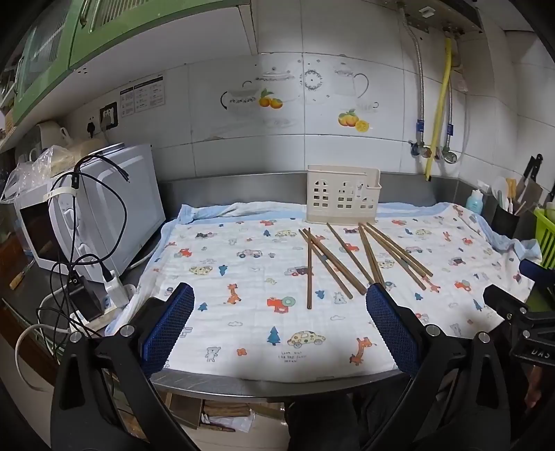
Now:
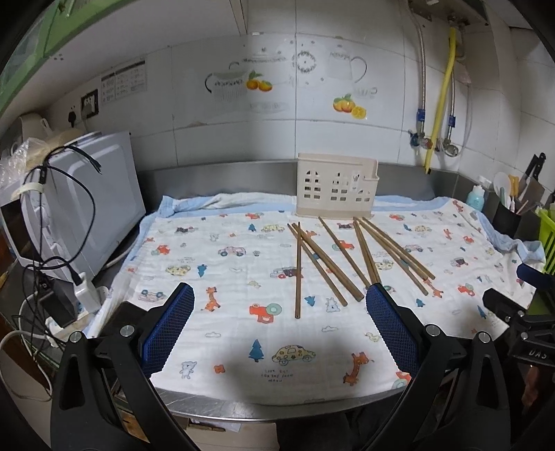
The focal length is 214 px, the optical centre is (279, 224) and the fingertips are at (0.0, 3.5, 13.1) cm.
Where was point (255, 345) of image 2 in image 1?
[272, 331]
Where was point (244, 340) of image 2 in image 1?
[263, 327]
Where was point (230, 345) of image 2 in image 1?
[251, 332]
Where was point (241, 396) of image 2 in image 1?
[260, 375]
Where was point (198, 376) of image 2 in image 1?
[222, 359]
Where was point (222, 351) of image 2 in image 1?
[243, 337]
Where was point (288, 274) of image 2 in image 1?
[300, 272]
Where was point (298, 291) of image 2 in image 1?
[309, 286]
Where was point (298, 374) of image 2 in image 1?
[310, 355]
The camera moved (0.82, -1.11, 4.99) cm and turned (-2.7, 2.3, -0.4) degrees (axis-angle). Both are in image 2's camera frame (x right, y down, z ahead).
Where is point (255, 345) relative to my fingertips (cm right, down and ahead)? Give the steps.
Match in image 1: (272, 331)
Lens distortion: too large to triangulate
Depth by eye ≈ 23.5 cm
Right of the camera ≈ -3.1 cm
Down from the camera ≈ 15.1 cm
From the fingertips = (right, down, depth) − fingertips = (-3.1, 15.1, 23.5) − (0.0, 3.5, 13.1) = (-3.1, 11.6, 10.4) cm
Between the fingers? no
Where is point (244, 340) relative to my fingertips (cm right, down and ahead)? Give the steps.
Match in image 1: (263, 327)
Lens distortion: too large to triangulate
Depth by eye ≈ 24.1 cm
Right of the camera ≈ -4.5 cm
Down from the camera ≈ 14.7 cm
From the fingertips = (right, down, depth) − fingertips = (-4.5, 14.7, 24.1) − (0.0, 3.5, 13.1) = (-4.5, 11.2, 11.0) cm
Between the fingers? no
